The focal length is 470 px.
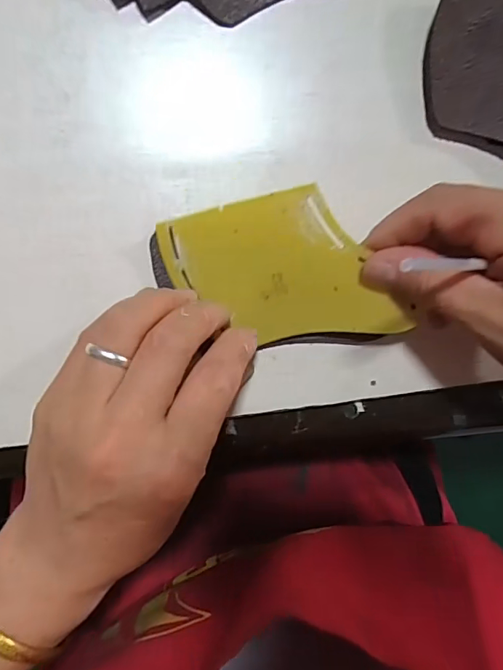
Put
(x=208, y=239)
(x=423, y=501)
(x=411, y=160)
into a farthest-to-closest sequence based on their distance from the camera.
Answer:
(x=423, y=501) > (x=411, y=160) > (x=208, y=239)

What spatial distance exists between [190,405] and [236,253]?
8.1 cm

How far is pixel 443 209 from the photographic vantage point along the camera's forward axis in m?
0.190

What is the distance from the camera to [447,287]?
0.199 metres

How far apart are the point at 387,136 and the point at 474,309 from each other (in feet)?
0.375

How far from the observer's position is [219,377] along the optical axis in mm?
192

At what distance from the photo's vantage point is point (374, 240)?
0.710 ft

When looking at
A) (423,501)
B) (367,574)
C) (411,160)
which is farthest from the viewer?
(423,501)

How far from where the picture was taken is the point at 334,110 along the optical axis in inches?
9.89

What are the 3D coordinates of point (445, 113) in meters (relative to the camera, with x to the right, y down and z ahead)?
(0.097, -0.111, 0.238)

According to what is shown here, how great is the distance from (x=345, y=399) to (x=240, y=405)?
5.7 cm

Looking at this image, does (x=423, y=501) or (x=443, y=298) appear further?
(x=423, y=501)

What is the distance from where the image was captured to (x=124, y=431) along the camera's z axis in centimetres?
17.6

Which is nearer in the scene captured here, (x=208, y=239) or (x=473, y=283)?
(x=473, y=283)

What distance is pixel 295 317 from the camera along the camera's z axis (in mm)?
238

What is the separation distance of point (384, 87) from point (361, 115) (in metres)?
0.017

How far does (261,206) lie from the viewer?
0.219 metres

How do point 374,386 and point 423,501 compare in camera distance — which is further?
point 423,501

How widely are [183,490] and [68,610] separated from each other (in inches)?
3.29

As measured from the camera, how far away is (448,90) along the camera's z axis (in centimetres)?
23.7

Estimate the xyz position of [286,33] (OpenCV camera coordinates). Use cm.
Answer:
(1.7, -15.0, 23.7)

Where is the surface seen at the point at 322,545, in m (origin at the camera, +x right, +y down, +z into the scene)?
(0.030, 0.091, 0.204)

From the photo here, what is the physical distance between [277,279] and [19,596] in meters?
0.177
